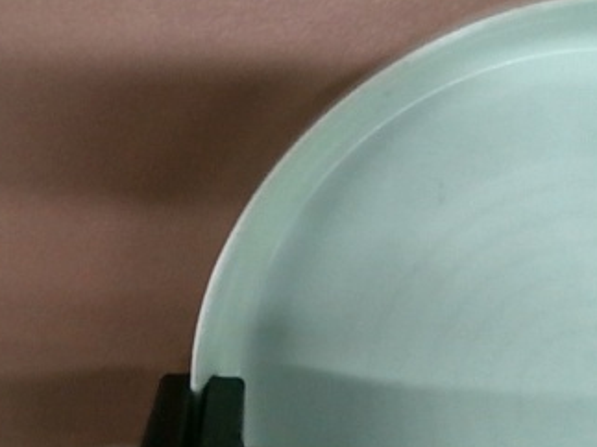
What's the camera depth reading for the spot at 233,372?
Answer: Roughly 16.2 cm.
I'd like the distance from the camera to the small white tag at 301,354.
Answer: Not in frame.
